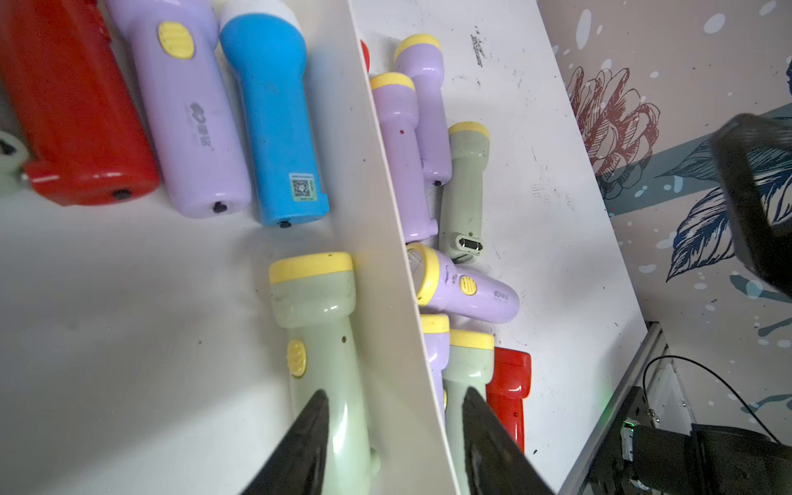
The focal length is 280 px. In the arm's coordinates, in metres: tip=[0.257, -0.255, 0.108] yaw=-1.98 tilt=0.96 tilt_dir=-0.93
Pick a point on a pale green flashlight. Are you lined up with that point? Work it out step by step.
Pale green flashlight: at (320, 326)
Spot straight below the gripper: (330, 381)
Error right in the image ≈ -0.009 m
Error up in the image ≈ 0.025 m
Image right, in the arm's axes = (cos(yaw), sin(yaw)) = (cos(-1.98), sin(-1.98)) = (-0.398, -0.917)
Image up, in the arm's axes = (-sin(yaw), cos(yaw)) = (0.917, -0.398)
Move = error right × image right + error up × image up = -0.009 × (-0.398, -0.917) + 0.025 × (0.917, -0.398) = (0.027, -0.002) m
New position = tip + move = (0.257, -0.255) + (0.027, -0.002) = (0.284, -0.257) m
Distance to move = √(0.027² + (-0.002)²) = 0.027 m
Lined up (within 0.02 m)? 0.027 ≥ 0.02, so no
